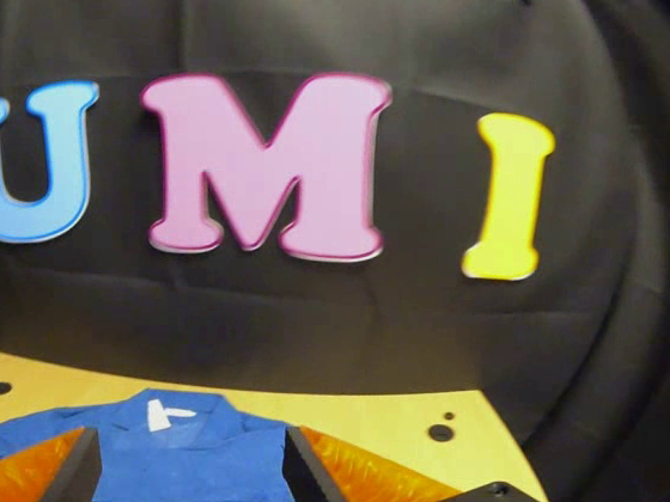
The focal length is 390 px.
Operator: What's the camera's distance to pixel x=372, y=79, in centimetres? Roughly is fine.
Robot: 56 centimetres
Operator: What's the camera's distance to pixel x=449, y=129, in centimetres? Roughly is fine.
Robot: 61 centimetres
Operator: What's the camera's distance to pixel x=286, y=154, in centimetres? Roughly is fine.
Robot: 56 centimetres
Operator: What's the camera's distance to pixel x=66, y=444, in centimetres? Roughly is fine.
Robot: 9 centimetres
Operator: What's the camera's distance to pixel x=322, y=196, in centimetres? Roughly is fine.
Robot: 58 centimetres
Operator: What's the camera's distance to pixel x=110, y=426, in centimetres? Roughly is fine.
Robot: 47 centimetres
